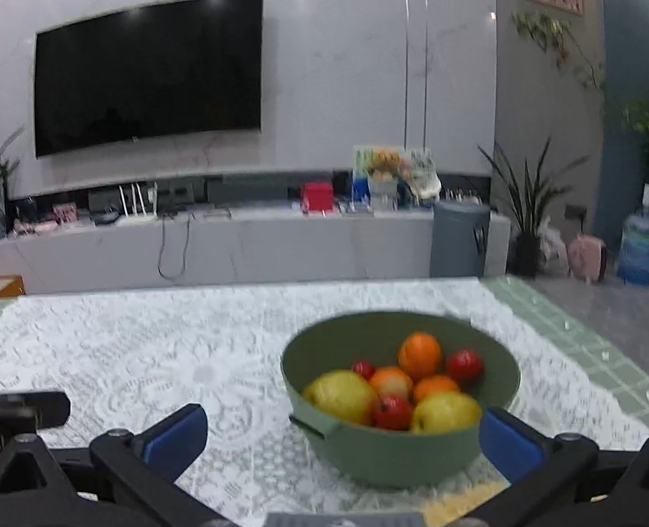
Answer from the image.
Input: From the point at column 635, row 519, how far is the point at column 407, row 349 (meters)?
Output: roughly 0.3 m
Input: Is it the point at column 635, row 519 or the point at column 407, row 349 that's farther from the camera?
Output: the point at column 407, row 349
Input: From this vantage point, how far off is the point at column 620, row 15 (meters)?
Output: roughly 1.8 m
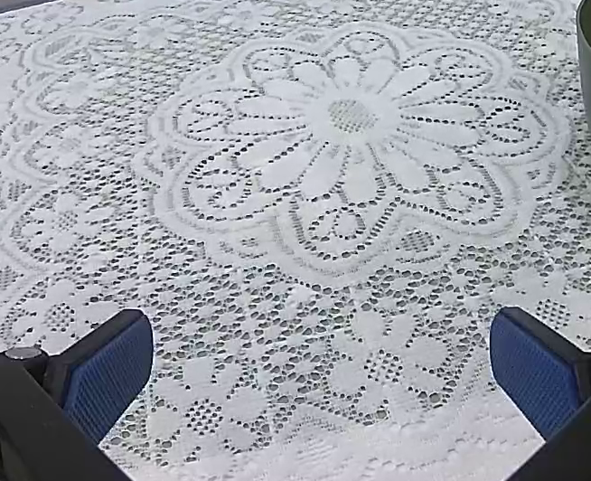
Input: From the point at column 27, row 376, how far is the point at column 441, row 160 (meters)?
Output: roughly 0.3 m
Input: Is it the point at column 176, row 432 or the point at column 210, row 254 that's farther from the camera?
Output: the point at column 210, row 254
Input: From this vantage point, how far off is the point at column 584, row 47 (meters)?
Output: roughly 0.3 m
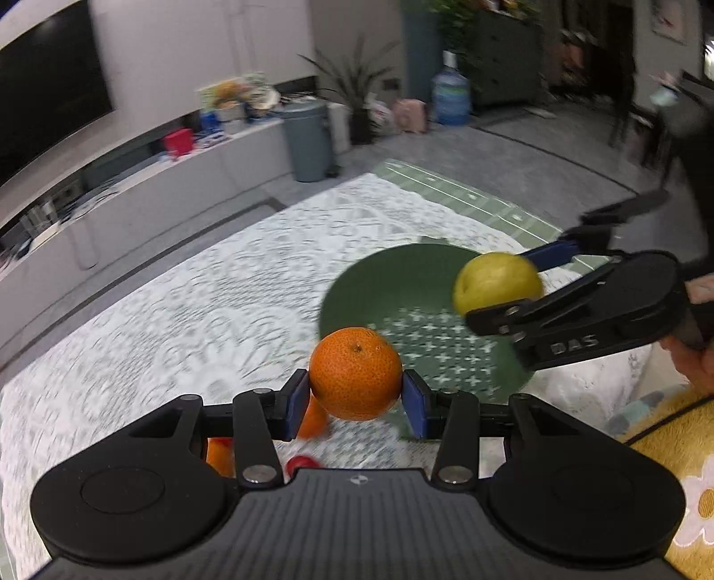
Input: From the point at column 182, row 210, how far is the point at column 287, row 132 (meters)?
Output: roughly 0.7 m
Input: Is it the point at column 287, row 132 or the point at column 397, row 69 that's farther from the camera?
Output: the point at column 397, row 69
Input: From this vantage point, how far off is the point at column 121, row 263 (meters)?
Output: roughly 1.3 m
